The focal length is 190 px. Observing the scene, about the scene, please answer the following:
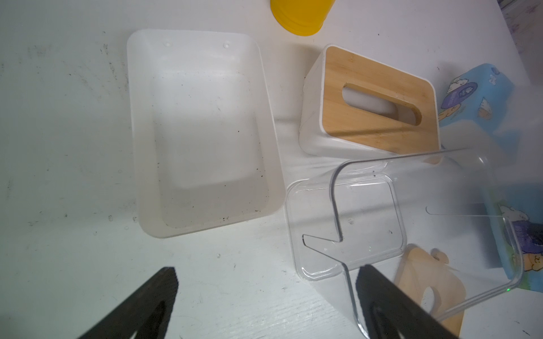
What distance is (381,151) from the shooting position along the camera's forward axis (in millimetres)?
222

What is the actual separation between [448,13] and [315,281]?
1.968 feet

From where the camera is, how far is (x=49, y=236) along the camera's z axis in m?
0.18

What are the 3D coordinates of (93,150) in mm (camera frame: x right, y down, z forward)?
(-182, -17, 199)

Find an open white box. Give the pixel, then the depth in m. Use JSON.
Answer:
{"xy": [199, 131], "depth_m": 0.228}

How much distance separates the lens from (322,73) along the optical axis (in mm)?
224

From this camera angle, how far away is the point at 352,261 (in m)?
0.24

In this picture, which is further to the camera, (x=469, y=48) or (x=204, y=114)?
(x=469, y=48)

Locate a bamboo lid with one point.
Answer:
(367, 102)

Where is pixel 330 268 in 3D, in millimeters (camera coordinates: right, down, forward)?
(77, 117, 235)

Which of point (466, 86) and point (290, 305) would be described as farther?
point (466, 86)

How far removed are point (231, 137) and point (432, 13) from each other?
0.51 meters

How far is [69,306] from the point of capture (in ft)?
0.56

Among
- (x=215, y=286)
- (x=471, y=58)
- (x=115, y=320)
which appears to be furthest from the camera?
(x=471, y=58)

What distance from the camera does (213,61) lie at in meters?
0.23

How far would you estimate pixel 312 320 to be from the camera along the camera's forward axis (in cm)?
21.9

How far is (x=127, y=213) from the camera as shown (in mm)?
195

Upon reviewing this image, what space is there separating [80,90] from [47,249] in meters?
0.15

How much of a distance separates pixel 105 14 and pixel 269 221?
30.8cm
